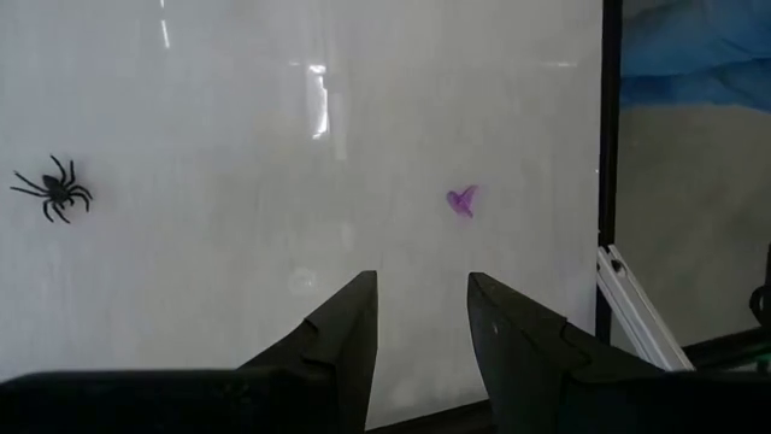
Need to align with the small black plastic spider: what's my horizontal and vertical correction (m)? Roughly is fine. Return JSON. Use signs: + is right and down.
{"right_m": -0.18, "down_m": 0.00}

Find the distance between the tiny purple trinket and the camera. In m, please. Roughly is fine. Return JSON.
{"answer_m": 0.27}

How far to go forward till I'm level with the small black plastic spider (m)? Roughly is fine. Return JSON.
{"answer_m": 0.10}

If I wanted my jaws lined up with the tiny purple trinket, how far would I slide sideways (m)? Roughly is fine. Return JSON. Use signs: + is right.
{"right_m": 0.04}

